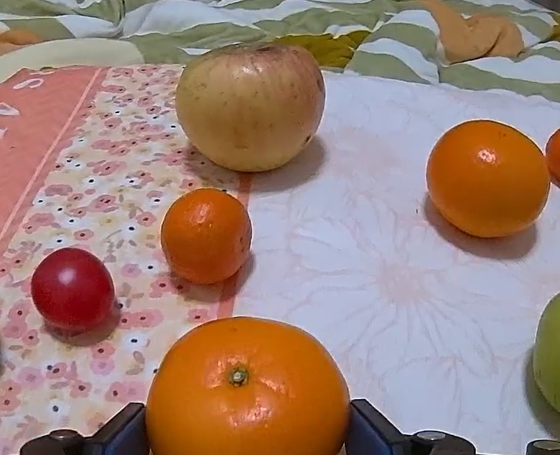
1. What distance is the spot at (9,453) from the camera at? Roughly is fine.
0.16 m
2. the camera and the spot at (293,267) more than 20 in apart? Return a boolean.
false
